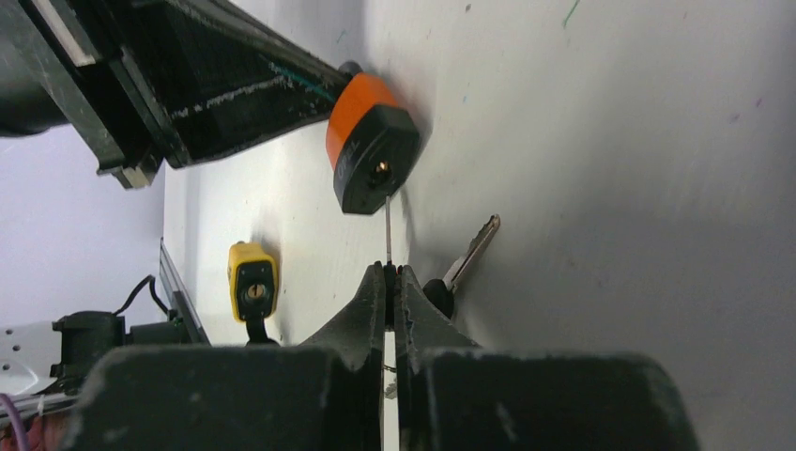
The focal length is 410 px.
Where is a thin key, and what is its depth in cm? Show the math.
Location: (454, 276)
Opposite edges: (447, 288), (497, 215)
Span in the image = sqrt((497 - 447)^2 + (288 - 215)^2) = 88 px
True span ≈ 3.1 cm
Depth = focal length * true span / span in the image = 410 * 3.1 / 88 = 14.4 cm
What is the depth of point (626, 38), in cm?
9.9
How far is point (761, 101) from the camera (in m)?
0.079
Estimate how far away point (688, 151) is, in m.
0.089
